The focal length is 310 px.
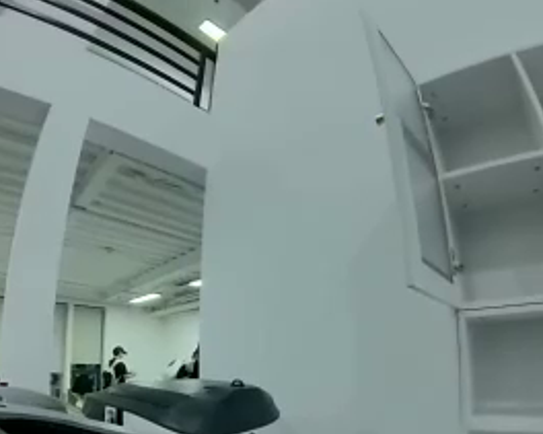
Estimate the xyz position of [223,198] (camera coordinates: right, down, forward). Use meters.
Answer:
(-0.272, -0.109, 1.796)

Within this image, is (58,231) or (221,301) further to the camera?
(221,301)

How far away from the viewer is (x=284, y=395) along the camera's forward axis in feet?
3.501

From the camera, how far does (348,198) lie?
119.2 centimetres

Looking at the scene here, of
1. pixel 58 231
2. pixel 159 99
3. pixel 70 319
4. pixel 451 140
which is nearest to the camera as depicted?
pixel 451 140

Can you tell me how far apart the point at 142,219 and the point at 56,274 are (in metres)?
1.824

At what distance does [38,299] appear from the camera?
1.082 metres

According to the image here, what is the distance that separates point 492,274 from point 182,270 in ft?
12.738

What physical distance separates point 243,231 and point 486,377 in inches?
47.96

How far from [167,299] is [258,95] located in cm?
404.7

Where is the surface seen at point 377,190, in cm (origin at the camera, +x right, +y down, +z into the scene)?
(37.8, -10.6, 111.5)

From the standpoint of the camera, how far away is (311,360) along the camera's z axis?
3.439 ft

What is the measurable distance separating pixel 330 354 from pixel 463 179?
709mm

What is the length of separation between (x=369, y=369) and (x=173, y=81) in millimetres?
2363

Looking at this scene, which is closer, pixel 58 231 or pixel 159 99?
pixel 58 231

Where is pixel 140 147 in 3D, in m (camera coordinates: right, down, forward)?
(-0.751, -0.429, 1.806)

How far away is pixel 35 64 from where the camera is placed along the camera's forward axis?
1403 mm

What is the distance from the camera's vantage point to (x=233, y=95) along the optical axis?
209.7 cm

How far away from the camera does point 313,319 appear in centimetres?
110.6

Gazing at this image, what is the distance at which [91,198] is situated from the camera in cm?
241.7

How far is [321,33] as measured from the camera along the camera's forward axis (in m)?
1.672

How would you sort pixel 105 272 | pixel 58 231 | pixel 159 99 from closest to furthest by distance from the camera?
pixel 58 231 → pixel 159 99 → pixel 105 272
